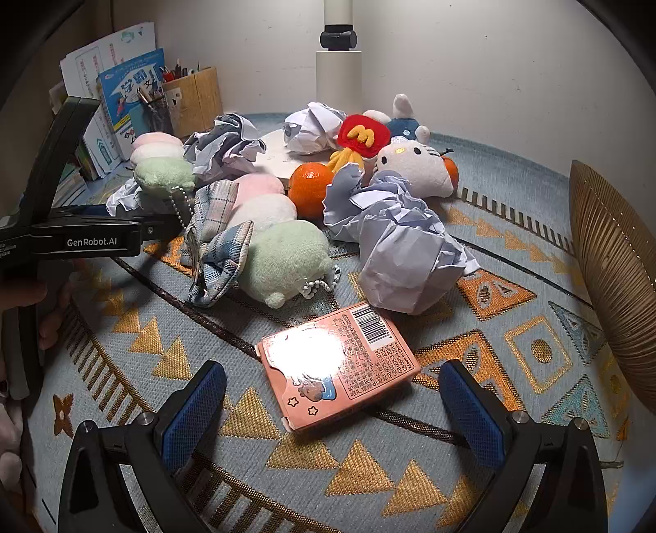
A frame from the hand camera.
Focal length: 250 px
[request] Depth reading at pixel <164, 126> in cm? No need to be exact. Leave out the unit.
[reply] 31
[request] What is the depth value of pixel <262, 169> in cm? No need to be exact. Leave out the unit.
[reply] 20
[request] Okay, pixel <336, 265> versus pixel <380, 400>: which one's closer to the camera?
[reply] pixel <380, 400>
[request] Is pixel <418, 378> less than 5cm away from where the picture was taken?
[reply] No
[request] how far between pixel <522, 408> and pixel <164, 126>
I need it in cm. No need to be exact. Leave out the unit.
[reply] 58
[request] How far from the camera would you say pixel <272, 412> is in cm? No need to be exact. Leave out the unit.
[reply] 10
